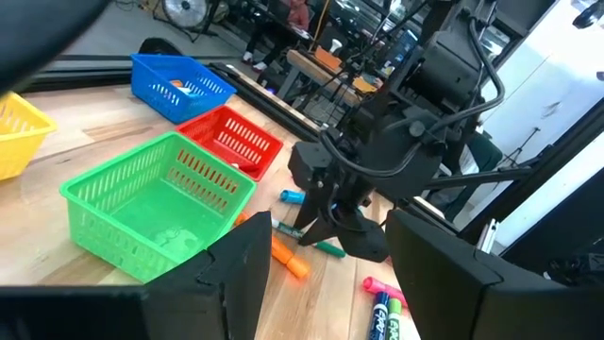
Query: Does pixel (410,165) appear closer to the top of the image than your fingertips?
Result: yes
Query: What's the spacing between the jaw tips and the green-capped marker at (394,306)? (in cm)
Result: 32.9 cm
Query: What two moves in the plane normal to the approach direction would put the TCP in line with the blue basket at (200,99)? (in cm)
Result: 16.9 cm to the left / 0.2 cm up
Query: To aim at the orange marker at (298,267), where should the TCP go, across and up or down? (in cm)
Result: 1.7 cm to the left / 16.6 cm down
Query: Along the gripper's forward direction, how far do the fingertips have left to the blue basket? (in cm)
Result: 37.9 cm
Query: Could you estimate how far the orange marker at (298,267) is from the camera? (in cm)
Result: 35.0 cm
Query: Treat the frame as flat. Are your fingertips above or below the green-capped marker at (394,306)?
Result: above
